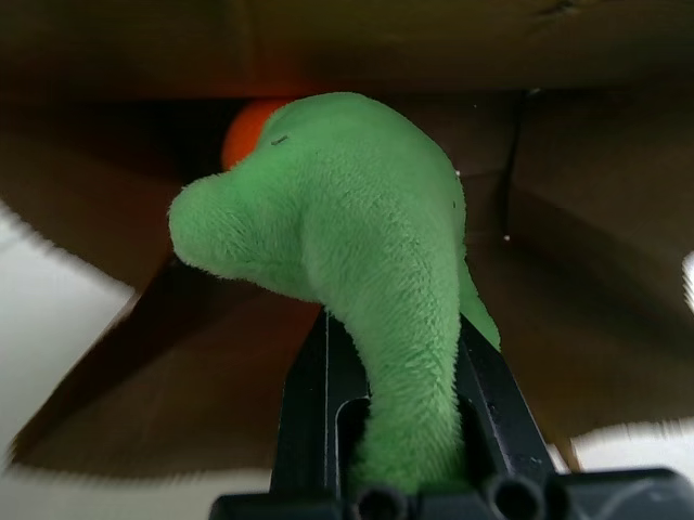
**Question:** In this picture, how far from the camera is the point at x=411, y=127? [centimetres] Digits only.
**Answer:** 10.1

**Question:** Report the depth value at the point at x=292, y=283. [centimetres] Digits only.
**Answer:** 8.1

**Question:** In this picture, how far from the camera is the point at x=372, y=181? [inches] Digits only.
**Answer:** 2.9

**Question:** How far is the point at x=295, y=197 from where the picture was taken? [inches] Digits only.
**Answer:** 3.0

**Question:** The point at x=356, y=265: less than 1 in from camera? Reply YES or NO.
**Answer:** NO.

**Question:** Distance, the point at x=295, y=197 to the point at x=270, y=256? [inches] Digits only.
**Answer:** 0.5

